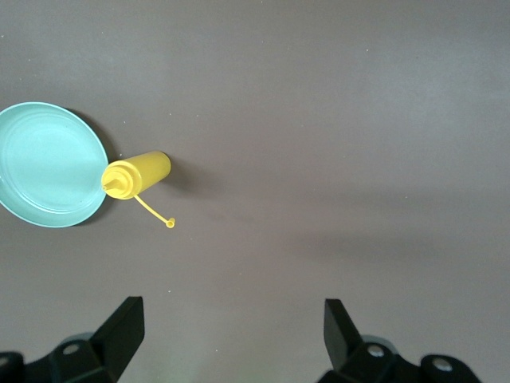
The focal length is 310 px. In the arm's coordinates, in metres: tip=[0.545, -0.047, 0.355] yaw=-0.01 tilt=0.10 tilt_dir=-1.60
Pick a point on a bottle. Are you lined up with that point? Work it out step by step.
Bottle: at (137, 176)
Where the gripper would land: (248, 183)
Error right in the picture ≈ -0.131 m
Error up in the picture ≈ 0.035 m
Picture right, in the arm's axes = (cos(yaw), sin(yaw)) = (cos(-0.01), sin(-0.01)) = (1.000, -0.010)
Picture up, in the arm's axes = (-sin(yaw), cos(yaw)) = (0.010, 1.000)
Move = error right × picture right + error up × picture up = -0.131 × (1.000, -0.010) + 0.035 × (0.010, 1.000) = (-0.131, 0.036) m
Target = tip + move = (0.545, -0.047) + (-0.131, 0.036) = (0.414, -0.011) m
Distance to move = √((-0.131)² + 0.036²) = 0.136 m
Lined up (within 0.02 m)? 0.136 ≥ 0.02, so no
